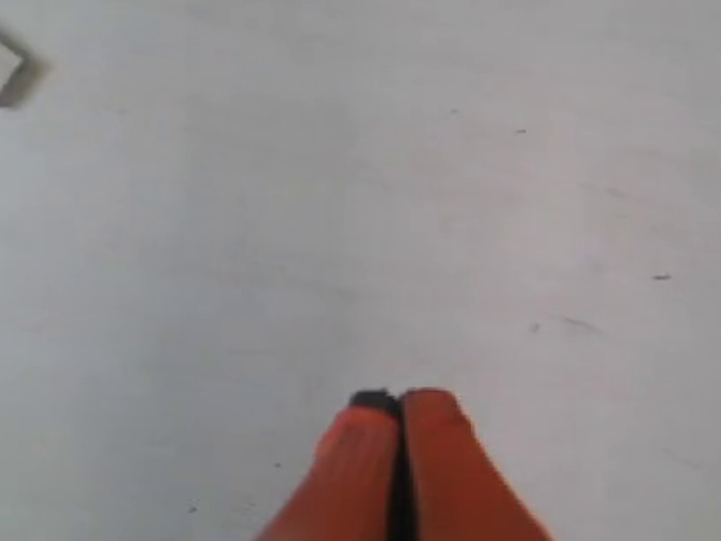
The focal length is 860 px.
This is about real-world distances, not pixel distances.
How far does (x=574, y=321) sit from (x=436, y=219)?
0.175 feet

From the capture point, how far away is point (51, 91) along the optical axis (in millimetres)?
275

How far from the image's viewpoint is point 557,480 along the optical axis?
0.270m

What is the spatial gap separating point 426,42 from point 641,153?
75mm

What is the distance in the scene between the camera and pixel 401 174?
0.878ft

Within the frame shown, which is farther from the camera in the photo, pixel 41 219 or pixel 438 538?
pixel 41 219

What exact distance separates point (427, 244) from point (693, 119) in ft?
0.296

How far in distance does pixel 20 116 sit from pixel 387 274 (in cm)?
12.5

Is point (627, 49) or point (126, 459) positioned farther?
point (126, 459)

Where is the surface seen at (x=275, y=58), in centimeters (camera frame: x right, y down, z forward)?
(-2.6, -6.6, 26.9)

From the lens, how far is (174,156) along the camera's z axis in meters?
0.273

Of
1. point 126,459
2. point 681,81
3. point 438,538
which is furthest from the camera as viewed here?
point 126,459

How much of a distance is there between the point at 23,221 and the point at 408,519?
0.214 meters

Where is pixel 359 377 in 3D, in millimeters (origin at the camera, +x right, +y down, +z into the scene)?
(0, 33, 273)

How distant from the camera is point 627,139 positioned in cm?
26.1

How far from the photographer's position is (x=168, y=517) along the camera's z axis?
281 mm

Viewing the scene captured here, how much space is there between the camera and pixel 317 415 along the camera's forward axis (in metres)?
0.275

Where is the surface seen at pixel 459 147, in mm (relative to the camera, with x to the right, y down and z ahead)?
(31, -38, 266)

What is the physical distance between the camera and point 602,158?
0.262 meters

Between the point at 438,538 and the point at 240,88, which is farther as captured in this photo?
the point at 240,88

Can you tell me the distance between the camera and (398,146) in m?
0.267

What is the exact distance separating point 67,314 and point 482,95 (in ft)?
0.483

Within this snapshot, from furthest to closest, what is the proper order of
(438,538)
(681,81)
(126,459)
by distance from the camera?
(126,459)
(681,81)
(438,538)
